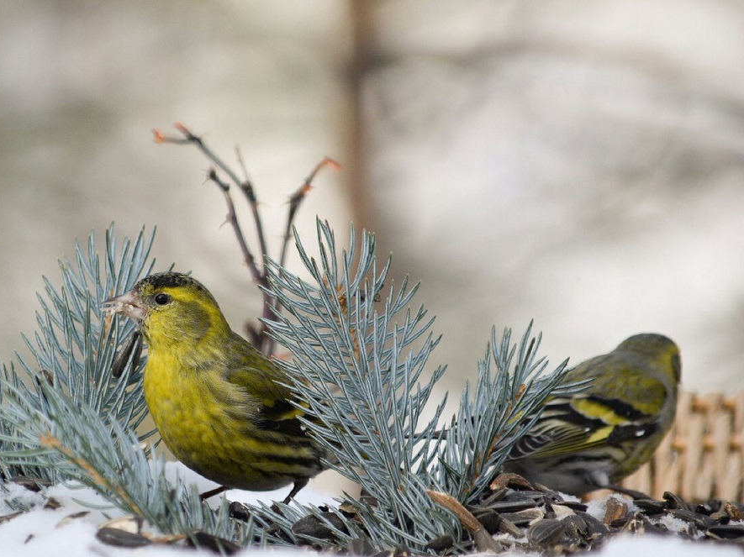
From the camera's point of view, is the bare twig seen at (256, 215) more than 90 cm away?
no

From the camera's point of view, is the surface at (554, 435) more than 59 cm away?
no

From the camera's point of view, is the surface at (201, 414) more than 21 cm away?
yes

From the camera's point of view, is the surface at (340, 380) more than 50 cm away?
no

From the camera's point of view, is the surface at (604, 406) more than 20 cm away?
yes

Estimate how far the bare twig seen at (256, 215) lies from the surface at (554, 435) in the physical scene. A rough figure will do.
about 11 cm

